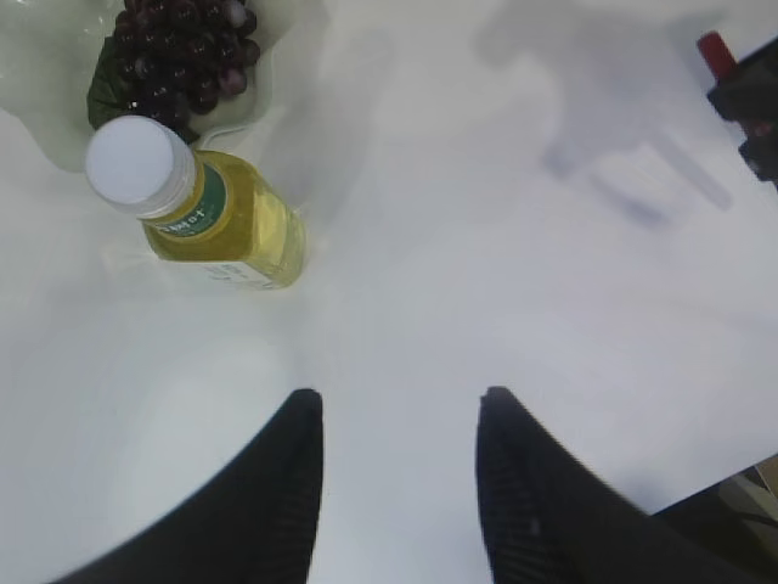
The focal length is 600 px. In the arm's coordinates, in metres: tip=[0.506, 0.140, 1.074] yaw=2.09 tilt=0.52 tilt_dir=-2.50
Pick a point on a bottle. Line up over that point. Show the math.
Bottle: pixel (224, 220)
Spot straight below the gripper: (422, 379)
Offset right in the picture ≈ -0.100 m
Offset up in the picture ≈ 0.083 m
Picture right, in the arm's axes = (cos(yaw), sin(yaw)) = (cos(2.09), sin(2.09)) = (-0.496, 0.868)
Picture up, in the arm's axes = (-sin(yaw), cos(yaw)) = (-0.868, -0.496)
Move = offset right × picture right + offset up × picture up = -0.100 × (-0.496, 0.868) + 0.083 × (-0.868, -0.496) = (-0.022, -0.128) m
Goal = tip + move = (0.506, 0.140) + (-0.022, -0.128) = (0.484, 0.012) m
Length of the move = √((-0.022)² + (-0.128)²) = 0.130 m
Lined up to begin with (within 0.02 m)? 0.130 ≥ 0.02, so no
